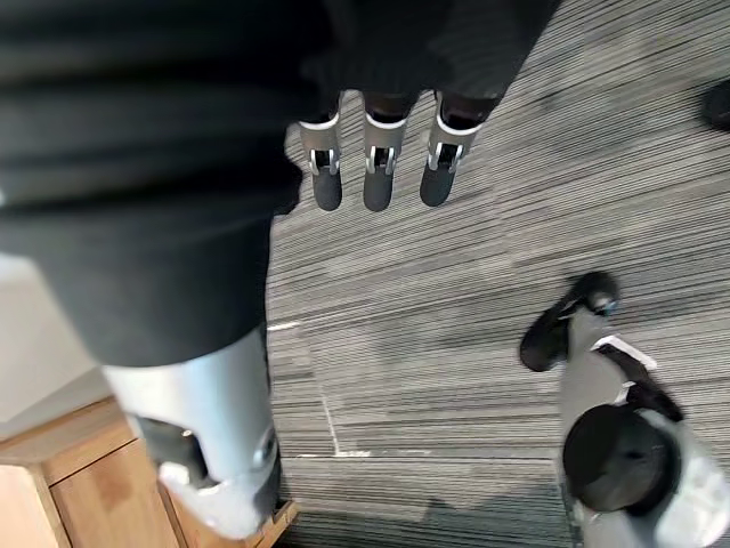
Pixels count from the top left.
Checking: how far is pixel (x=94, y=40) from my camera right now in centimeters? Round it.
4 cm
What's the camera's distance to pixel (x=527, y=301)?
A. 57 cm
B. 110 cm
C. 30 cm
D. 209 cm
A. 57 cm
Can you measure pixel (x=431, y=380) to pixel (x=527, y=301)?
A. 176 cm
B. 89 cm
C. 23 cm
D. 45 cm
C. 23 cm
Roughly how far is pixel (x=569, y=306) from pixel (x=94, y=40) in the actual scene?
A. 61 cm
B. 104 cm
A. 61 cm
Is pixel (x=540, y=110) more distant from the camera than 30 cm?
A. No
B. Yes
B. Yes
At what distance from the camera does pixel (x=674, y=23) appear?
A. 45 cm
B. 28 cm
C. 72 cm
A. 45 cm
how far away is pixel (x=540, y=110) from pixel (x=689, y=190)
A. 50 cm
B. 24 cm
B. 24 cm
